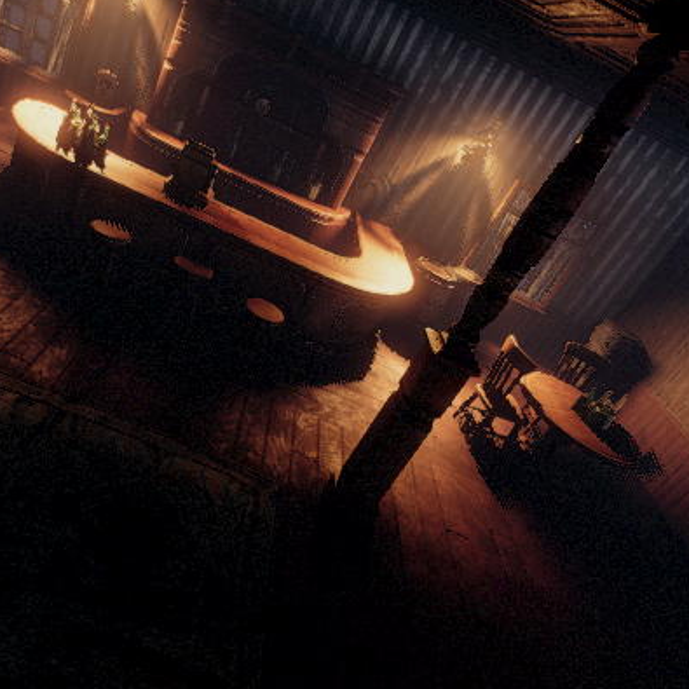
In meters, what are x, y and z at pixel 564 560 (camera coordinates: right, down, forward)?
(1.99, 1.95, 5.65)

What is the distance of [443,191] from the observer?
8.35 m

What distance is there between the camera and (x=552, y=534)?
19.4 ft

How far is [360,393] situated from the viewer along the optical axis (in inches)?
246

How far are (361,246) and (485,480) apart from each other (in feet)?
10.2

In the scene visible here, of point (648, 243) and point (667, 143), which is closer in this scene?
point (667, 143)

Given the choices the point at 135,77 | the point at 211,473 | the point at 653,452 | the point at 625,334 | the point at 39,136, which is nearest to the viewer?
the point at 211,473

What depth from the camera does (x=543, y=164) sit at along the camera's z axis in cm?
821

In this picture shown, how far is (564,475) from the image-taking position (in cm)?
703

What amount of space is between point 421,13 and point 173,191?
4.18 meters

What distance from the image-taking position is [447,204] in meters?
8.47

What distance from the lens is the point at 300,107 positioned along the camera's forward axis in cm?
759

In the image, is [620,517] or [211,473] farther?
[620,517]

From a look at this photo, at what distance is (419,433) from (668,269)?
6612 millimetres

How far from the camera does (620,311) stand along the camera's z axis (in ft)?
31.1

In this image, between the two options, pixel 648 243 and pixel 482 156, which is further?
pixel 648 243

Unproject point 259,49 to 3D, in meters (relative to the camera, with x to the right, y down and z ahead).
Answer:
(-1.13, -3.89, 6.88)

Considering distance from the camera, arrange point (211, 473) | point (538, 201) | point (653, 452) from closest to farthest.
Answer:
point (538, 201) < point (211, 473) < point (653, 452)

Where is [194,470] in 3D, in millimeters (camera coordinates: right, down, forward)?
(-1126, 905, 4147)

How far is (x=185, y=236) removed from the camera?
563 centimetres

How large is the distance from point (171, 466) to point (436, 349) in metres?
2.07

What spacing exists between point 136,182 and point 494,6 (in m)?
3.93

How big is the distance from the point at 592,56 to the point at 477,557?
4.74 metres
